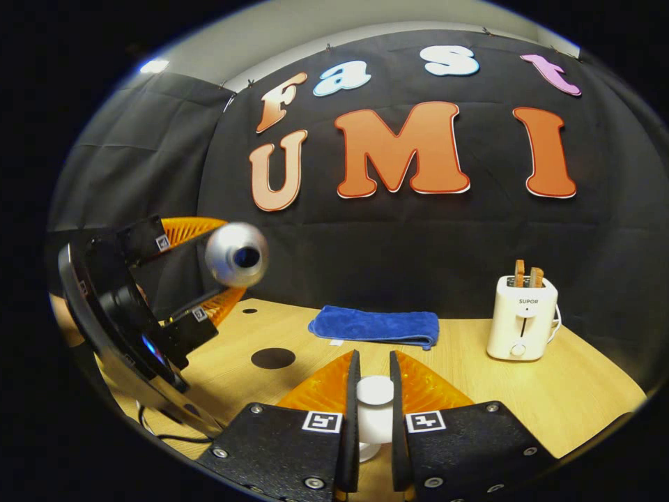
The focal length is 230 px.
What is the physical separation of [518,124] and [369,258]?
0.578m

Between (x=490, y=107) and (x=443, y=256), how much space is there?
18.77 inches

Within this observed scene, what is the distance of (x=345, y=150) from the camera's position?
1.846ft

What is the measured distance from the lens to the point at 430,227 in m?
0.483

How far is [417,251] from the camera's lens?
1.668 feet

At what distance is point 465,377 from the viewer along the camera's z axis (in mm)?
256

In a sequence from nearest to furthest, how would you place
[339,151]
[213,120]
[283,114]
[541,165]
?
[541,165], [339,151], [283,114], [213,120]

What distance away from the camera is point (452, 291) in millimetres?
481

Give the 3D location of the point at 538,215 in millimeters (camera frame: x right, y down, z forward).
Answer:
(456, -99, 334)

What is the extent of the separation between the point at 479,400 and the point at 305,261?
606 millimetres

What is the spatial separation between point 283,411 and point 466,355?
0.404 meters

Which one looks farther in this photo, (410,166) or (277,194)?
(277,194)

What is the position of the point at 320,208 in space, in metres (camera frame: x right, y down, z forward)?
(-0.042, -0.140, 0.627)

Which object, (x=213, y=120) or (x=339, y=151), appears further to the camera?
(x=213, y=120)

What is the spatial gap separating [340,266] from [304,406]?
54.7cm

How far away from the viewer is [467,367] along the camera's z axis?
0.285m

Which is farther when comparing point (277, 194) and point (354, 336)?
point (277, 194)

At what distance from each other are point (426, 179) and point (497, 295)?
336 mm

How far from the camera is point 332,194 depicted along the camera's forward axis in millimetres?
602

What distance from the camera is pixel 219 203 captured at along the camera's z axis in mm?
894

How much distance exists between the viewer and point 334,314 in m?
0.562

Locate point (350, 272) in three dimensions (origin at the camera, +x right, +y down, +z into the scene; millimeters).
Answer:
(43, 67, 611)

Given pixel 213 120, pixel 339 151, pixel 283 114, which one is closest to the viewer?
pixel 339 151
